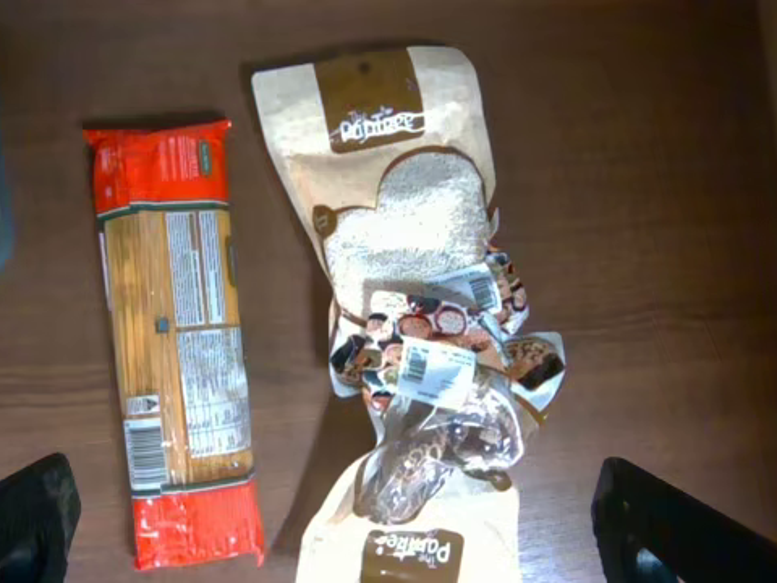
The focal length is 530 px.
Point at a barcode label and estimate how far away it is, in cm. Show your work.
Position in the image: (144, 452)
Edge pixels: (142, 420), (150, 489)
Apparent size = sqrt((150 - 142)^2 + (489 - 420)^2) = 69 px
Real size ≈ 4.4 cm
Depth = focal length * real size / apparent size = 530 * 4.4 / 69 = 33.8 cm
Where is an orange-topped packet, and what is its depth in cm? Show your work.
Position in the image: (159, 169)
Edge pixels: (115, 351), (240, 341)
Apparent size = sqrt((240 - 115)^2 + (351 - 341)^2) = 125 px
Real size ≈ 8.0 cm
Depth = focal length * real size / apparent size = 530 * 8.0 / 125 = 33.9 cm
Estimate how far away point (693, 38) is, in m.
0.434
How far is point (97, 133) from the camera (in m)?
0.352
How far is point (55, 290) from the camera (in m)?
0.361
